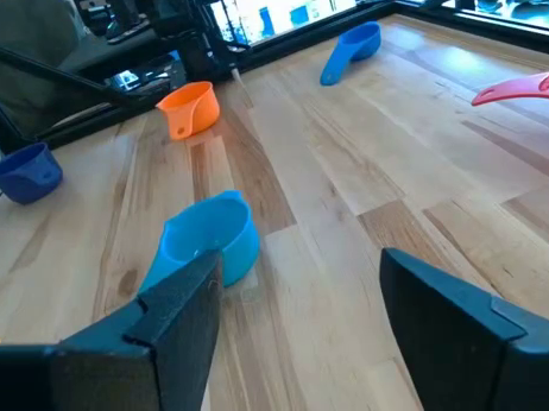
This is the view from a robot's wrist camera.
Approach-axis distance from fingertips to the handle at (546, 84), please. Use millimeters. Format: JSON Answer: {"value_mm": 200}
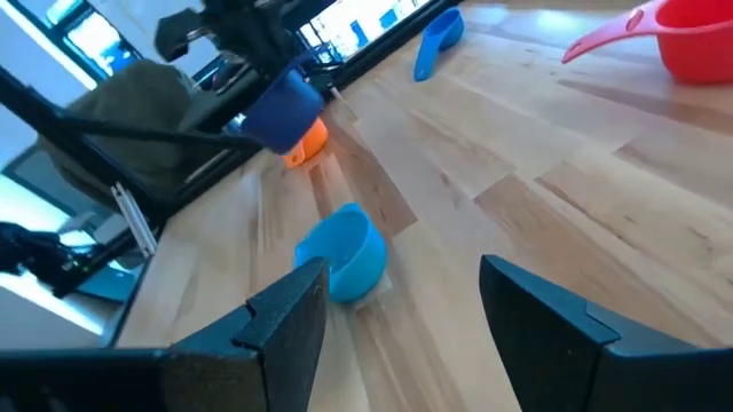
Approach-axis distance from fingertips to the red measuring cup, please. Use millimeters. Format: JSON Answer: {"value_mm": 162}
